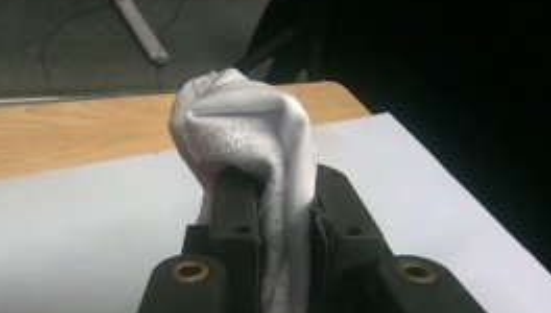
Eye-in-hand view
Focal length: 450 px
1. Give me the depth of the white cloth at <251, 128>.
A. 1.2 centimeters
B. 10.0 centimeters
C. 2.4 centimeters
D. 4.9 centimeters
B
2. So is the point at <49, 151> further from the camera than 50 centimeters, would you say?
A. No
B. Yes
A
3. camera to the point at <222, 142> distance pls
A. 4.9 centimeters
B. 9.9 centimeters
B
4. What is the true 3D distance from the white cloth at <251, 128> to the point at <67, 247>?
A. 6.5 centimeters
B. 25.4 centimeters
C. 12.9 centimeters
B
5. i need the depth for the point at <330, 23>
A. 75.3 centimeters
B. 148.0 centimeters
B
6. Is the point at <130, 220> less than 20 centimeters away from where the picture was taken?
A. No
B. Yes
A
